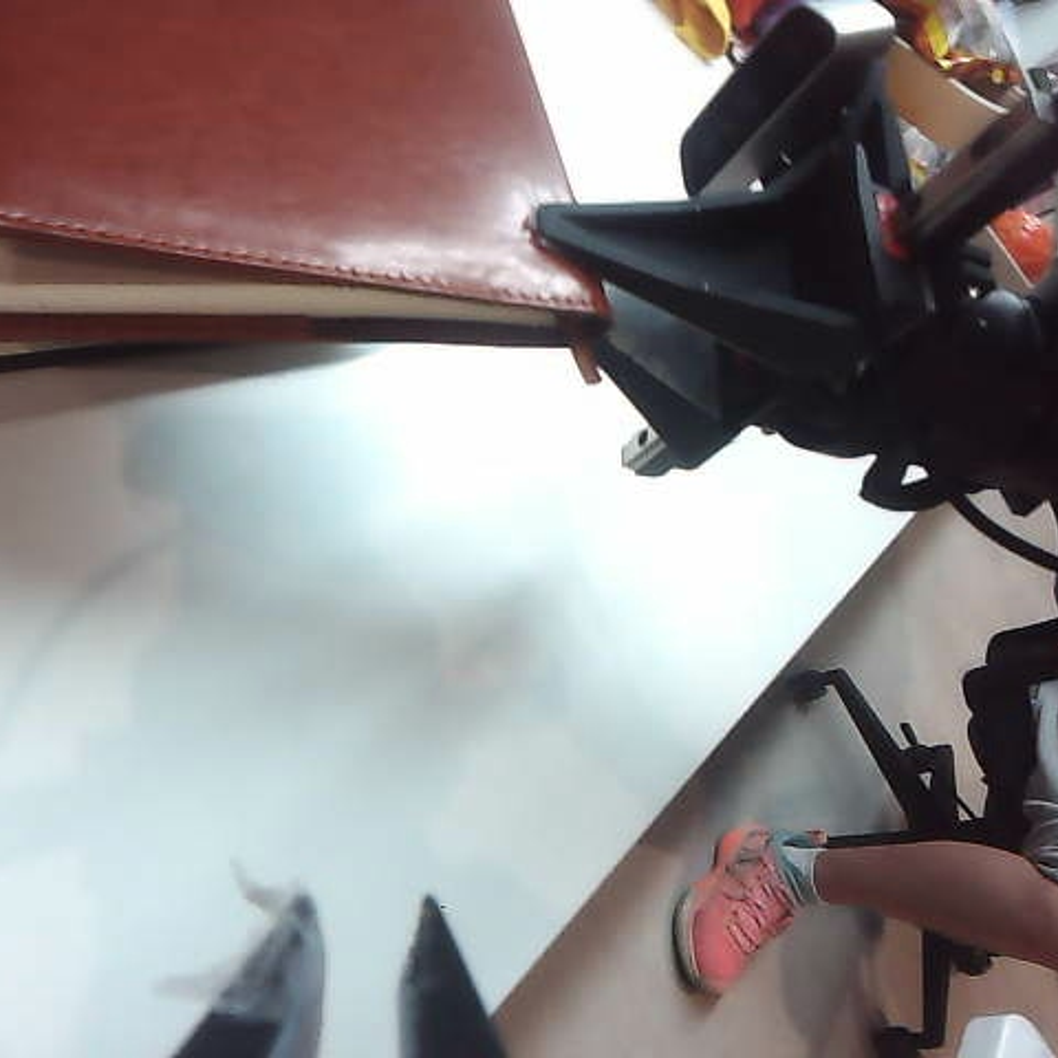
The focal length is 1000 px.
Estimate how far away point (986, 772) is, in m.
1.539
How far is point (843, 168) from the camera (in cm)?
26.2
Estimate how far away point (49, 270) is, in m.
0.191
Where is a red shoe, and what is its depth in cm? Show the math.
Position in the image: (741, 904)
Endpoints: (677, 964), (773, 861)
Size in the image = √((773 - 677)² + (964 - 861)²) = 141 px
Actual size ≈ 20.7 cm
Distance from the camera = focal length · actual size / size in the image = 1000 · 20.7 / 141 = 146.8 cm
